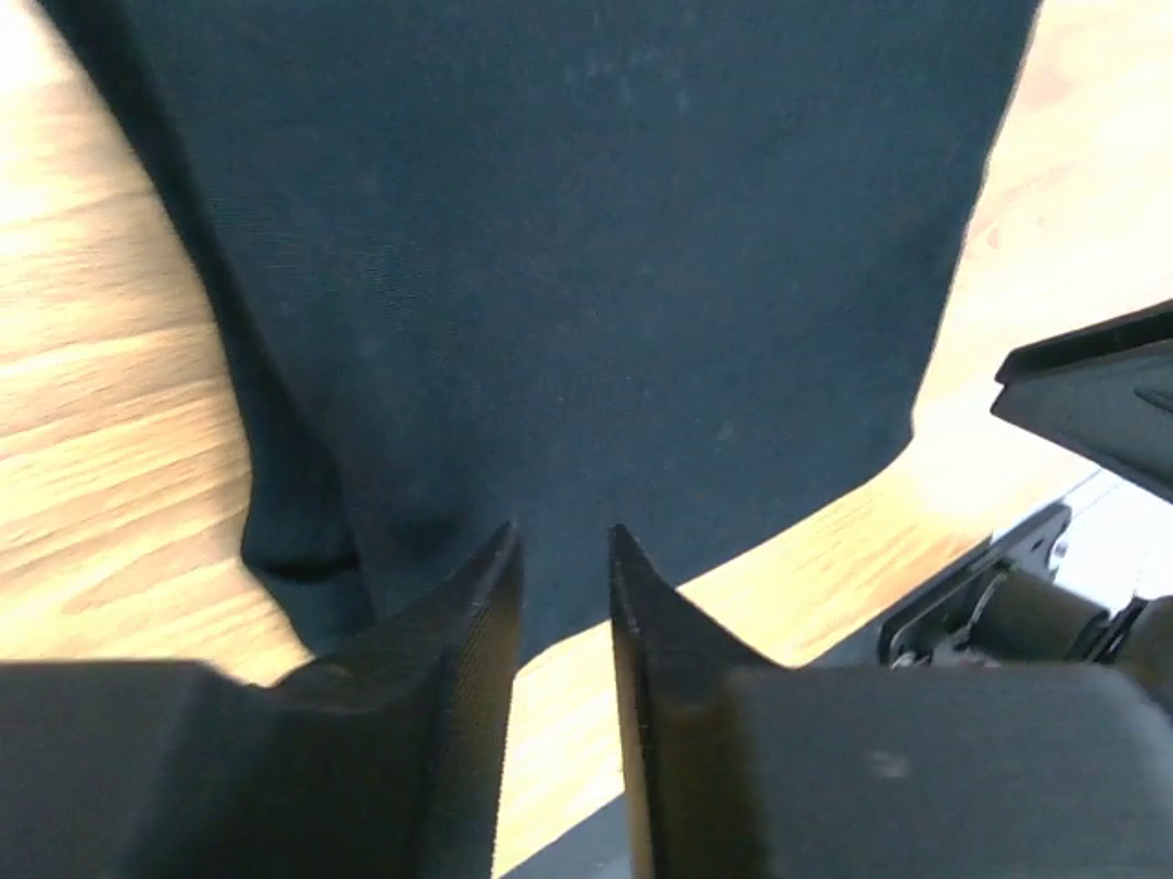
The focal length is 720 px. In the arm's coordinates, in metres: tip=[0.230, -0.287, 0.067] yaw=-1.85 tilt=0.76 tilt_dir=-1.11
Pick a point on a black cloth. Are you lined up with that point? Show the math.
Black cloth: pixel (563, 266)
Spot straight below the gripper: (475, 463)
Error right in the picture: about 0.026 m
Error up in the picture: about 0.046 m
Picture right, in the arm's axes = (cos(yaw), sin(yaw)) = (cos(-1.85), sin(-1.85)) = (-0.276, -0.961)
Picture up, in the arm's axes = (-sin(yaw), cos(yaw)) = (0.961, -0.276)
Move = error right * picture right + error up * picture up = 0.026 * (-0.276, -0.961) + 0.046 * (0.961, -0.276) = (0.037, -0.038) m
Target = tip + move = (0.230, -0.287) + (0.037, -0.038) = (0.267, -0.325) m
Distance to move = sqrt(0.037^2 + (-0.038)^2) = 0.053 m
Lined up (within 0.02 m)? 0.053 >= 0.02, so no
